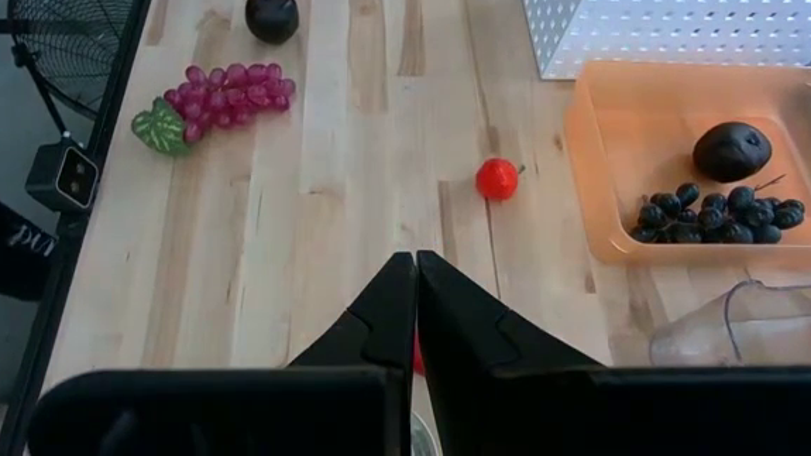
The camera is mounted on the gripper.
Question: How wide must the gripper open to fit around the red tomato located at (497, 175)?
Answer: Somewhere near 3.7 centimeters.

